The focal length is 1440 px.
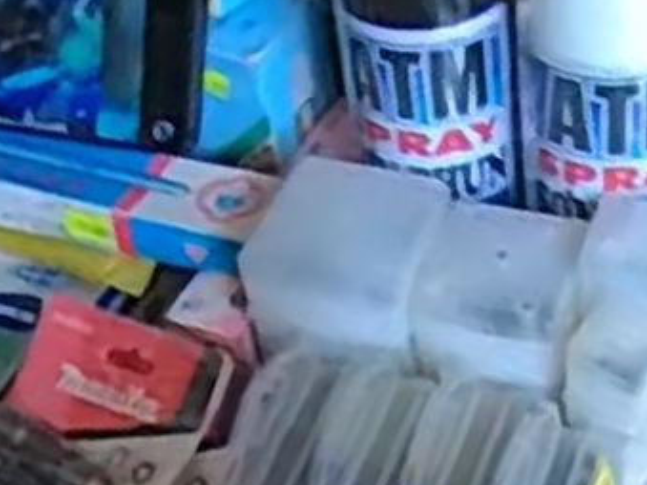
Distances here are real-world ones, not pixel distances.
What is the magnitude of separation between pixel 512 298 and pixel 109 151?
0.597 feet

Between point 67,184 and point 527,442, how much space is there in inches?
8.58

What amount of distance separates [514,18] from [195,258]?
150mm

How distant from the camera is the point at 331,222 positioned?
50.7 centimetres

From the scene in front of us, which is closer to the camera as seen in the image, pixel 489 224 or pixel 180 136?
pixel 489 224

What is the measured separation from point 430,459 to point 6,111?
0.244 m

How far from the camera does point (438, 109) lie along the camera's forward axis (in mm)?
511

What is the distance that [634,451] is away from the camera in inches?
18.95

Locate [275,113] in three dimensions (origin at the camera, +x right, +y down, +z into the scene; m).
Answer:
(-0.019, -0.052, 0.583)

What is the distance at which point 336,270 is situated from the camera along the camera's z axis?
50.0cm

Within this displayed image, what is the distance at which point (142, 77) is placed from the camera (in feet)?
1.871

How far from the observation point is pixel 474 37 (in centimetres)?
49.5

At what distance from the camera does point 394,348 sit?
1.627 ft

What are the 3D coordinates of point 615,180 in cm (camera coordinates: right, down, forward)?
(10.1, -2.1, 49.2)

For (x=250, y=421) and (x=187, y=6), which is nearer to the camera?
(x=250, y=421)

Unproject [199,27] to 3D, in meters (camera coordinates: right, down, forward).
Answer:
(-0.048, -0.083, 0.563)

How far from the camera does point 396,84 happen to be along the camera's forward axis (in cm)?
50.9

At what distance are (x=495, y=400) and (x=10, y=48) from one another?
252 millimetres

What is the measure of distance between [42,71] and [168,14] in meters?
0.063

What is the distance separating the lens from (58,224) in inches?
22.54

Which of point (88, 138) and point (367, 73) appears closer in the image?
point (367, 73)
